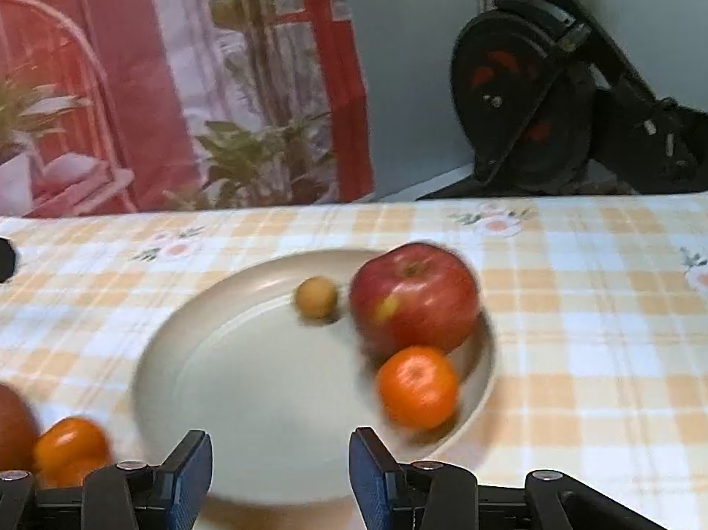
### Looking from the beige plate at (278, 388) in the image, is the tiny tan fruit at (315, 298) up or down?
up

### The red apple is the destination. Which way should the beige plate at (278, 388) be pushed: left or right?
right

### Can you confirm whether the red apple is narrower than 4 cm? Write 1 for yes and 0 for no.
0

